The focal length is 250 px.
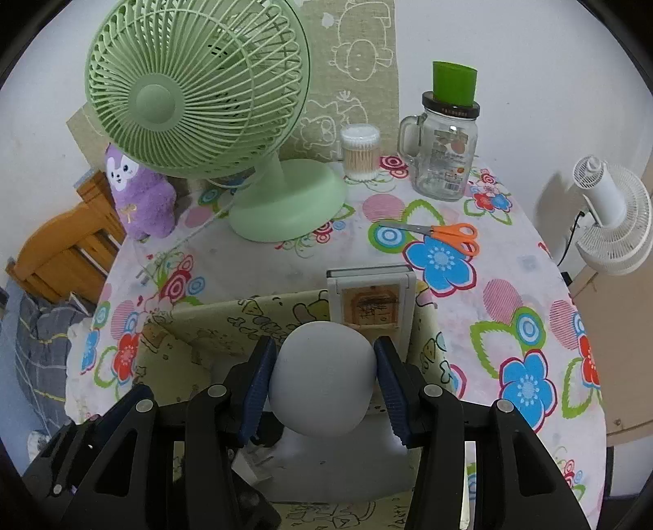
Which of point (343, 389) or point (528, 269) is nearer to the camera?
point (343, 389)

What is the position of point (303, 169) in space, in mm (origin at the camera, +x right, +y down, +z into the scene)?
(-31, -163, 348)

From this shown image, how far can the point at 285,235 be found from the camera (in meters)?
0.30

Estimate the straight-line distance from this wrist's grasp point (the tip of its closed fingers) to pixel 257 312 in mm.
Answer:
50

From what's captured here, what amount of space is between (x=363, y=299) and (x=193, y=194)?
0.43m

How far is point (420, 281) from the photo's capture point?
0.14 m

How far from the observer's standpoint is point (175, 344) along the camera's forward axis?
16.7 centimetres

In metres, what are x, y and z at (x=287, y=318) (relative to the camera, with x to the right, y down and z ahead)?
(-0.024, 0.025, 0.155)

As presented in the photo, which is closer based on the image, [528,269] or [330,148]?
[528,269]

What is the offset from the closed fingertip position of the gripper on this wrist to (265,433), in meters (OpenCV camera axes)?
(-0.049, 0.088, 0.043)

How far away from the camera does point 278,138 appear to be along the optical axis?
186mm

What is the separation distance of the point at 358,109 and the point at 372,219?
0.633 feet

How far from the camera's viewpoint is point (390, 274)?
11.7 cm

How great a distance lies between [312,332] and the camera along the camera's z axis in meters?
0.11

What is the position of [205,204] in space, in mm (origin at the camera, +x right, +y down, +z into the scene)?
(-205, -128, 385)

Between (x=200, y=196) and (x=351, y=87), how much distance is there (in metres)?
0.32

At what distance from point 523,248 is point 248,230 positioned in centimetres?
36.5

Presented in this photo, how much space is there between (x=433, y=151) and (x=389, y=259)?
146mm

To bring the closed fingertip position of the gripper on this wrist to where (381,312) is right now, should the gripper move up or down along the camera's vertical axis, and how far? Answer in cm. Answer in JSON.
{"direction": "up", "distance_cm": 2.0}

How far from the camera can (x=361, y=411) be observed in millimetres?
101

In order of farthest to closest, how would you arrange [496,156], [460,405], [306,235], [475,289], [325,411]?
[496,156]
[306,235]
[475,289]
[325,411]
[460,405]

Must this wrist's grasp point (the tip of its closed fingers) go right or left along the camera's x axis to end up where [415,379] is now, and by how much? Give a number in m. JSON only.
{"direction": "right", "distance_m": 0.032}

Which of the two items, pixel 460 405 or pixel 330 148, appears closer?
pixel 460 405

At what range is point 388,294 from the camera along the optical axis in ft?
0.39

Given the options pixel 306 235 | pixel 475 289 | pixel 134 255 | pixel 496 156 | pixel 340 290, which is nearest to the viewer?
pixel 340 290

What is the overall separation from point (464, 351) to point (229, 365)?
0.715 ft

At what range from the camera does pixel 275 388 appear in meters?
0.10
